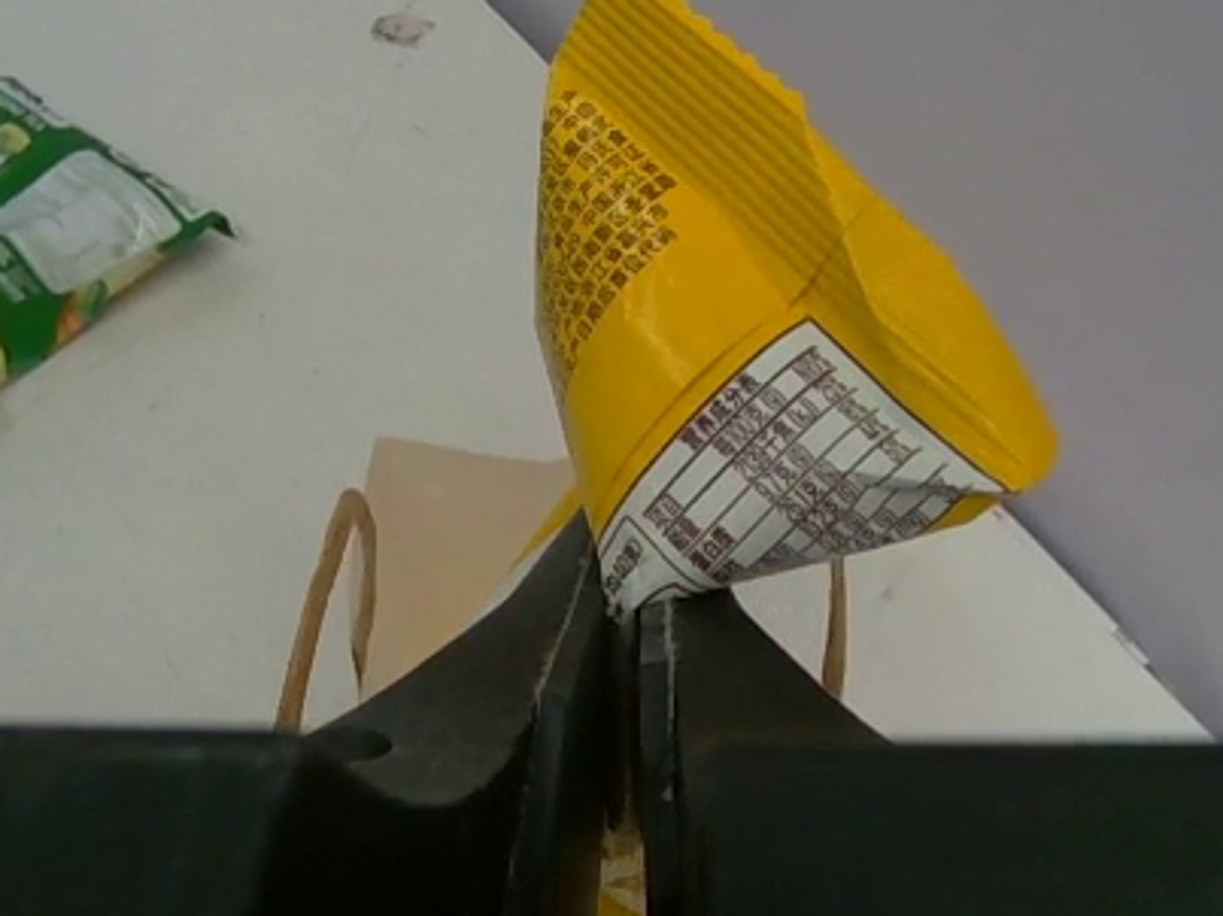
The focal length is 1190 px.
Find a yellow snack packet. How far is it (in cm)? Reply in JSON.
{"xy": [784, 380], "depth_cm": 10.6}
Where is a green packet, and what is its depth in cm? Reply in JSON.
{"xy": [1, 232], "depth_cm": 47.1}
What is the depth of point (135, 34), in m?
0.598
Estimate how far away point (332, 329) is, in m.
0.525
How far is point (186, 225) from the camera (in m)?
0.505
